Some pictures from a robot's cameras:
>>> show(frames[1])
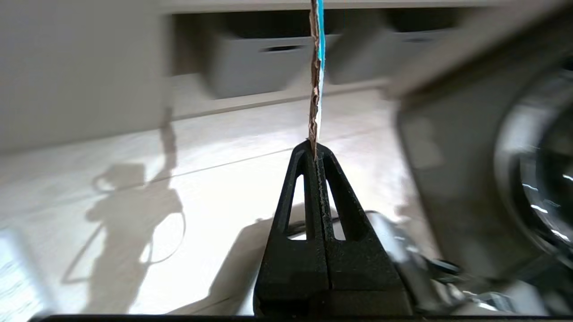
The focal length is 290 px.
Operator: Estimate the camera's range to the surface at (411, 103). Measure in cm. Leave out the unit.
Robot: 92.0
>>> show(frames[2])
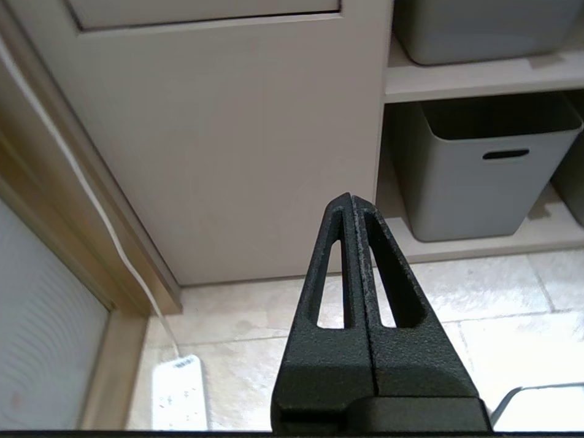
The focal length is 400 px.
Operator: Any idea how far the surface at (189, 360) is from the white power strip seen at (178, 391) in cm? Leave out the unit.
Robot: 6.0
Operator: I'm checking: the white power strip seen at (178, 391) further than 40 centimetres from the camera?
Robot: yes
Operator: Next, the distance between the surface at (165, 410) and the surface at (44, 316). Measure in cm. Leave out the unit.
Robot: 27.8
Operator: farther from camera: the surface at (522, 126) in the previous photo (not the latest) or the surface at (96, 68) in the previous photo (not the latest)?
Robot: surface at (522, 126) in the previous photo (not the latest)
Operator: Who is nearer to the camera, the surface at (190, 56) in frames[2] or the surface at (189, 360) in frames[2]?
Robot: surface at (190, 56) in frames[2]
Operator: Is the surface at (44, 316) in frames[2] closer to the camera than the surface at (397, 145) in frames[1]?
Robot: yes
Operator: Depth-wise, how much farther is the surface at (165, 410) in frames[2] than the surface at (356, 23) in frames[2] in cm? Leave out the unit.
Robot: 27.5
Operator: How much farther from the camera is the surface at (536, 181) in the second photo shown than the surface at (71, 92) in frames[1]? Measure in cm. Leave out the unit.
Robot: 24.4
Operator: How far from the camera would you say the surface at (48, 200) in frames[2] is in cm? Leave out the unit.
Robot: 59.9
